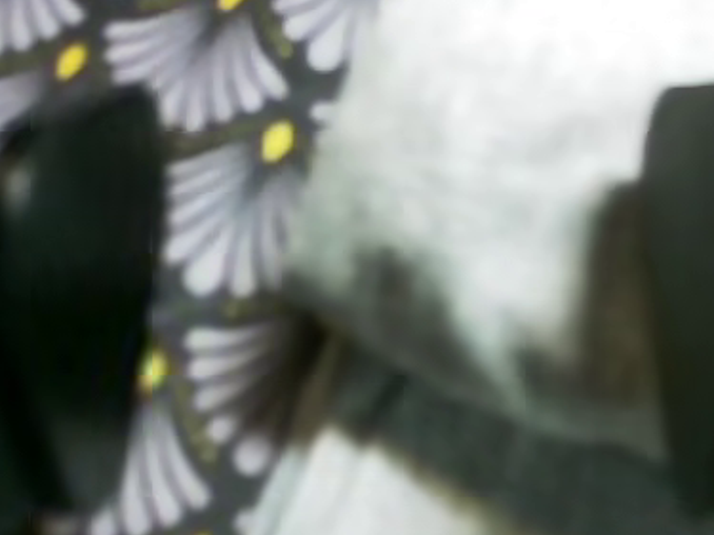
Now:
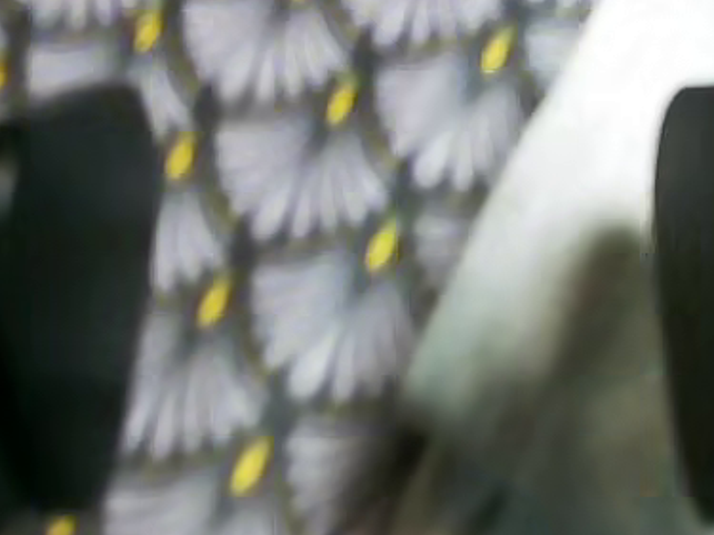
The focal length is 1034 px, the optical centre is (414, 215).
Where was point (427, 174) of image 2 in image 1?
[324, 56]
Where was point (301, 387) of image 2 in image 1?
[200, 282]
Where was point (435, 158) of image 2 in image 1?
[332, 41]
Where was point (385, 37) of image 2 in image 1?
out of view
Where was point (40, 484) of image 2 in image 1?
on the gripper
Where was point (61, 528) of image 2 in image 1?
out of view
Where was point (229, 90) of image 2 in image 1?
out of view
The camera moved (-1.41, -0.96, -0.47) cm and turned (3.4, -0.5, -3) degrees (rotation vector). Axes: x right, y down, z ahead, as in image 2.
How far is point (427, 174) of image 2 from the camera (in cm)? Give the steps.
Match in image 1: (324, 56)
Lens distortion: small
Corrected for the turn = (324, 56) rotated by (-3.4, 0.5, 3) degrees = (340, 114)
Disparity in x = 340 - 427 = -87 px
Pixels from centre = 340 - 414 = -74 px
Depth = (focal length * move right - pixels from centre * move ahead) / disparity = (1034 * (-1.41) - (-74) * (-0.47)) / (-87) = (-1457.94 - 34.78) / (-87) = -1492.72 / (-87) = 17.2 cm
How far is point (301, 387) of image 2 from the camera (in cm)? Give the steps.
Match in image 1: (200, 282)
Lens distortion: small
Corrected for the turn = (200, 282) rotated by (-3.4, 0.5, 3) degrees = (203, 333)
Disparity in x = 203 - 301 = -98 px
Pixels from centre = 203 - 414 = -211 px
Depth = (focal length * move right - pixels from centre * move ahead) / disparity = (1034 * (-1.41) - (-211) * (-0.47)) / (-98) = (-1457.94 - 99.17) / (-98) = -1557.11 / (-98) = 15.9 cm
